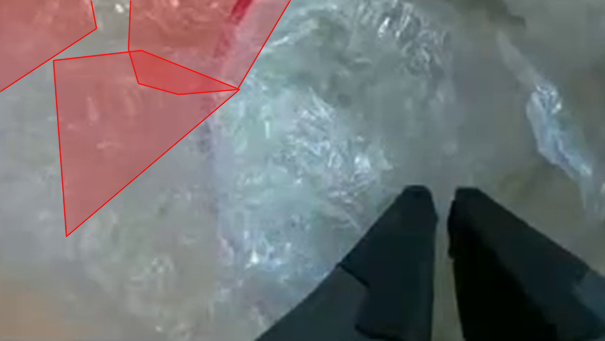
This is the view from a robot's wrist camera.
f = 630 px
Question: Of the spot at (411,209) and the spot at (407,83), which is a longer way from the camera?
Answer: spot at (407,83)

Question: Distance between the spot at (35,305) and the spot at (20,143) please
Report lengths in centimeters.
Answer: 4.7

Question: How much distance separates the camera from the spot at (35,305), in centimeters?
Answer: 19.2

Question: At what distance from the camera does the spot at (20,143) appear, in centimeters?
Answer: 19.7

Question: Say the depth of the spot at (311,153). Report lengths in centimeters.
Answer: 14.1

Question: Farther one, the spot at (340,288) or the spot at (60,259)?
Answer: spot at (60,259)

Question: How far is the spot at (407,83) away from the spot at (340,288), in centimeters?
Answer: 7.8

